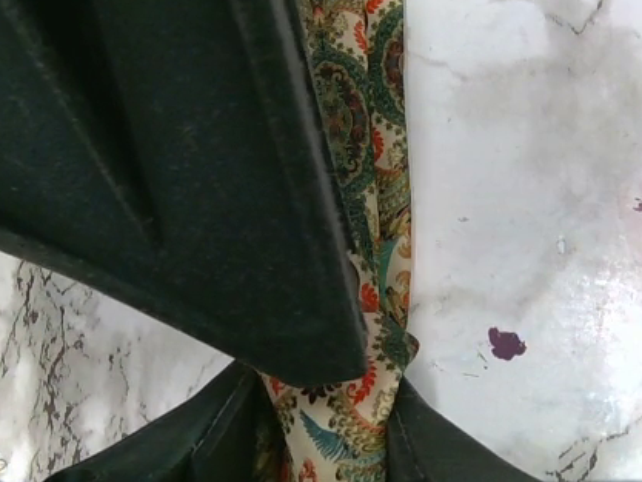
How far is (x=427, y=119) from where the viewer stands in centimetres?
16.9

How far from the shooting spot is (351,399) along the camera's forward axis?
105 millimetres

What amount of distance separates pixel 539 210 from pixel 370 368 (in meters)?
0.077

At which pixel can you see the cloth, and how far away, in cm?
[361,151], 15.6 cm

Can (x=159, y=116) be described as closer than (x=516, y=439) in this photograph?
Yes

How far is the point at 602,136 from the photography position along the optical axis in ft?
0.524

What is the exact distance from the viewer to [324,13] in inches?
6.72

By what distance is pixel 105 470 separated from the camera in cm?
7.7

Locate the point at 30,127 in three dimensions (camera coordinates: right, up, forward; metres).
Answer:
(-0.033, 0.013, 0.070)

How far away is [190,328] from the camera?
0.276 ft

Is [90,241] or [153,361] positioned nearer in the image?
[90,241]

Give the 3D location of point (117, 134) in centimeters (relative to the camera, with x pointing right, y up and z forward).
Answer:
(-2.3, 1.2, 7.2)

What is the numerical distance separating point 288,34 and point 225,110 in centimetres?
1.2

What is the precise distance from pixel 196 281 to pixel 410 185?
0.094 meters

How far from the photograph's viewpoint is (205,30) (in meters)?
0.065

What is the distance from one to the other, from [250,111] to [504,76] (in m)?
0.119

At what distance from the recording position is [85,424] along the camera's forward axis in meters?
0.160

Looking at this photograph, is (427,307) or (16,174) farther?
(427,307)
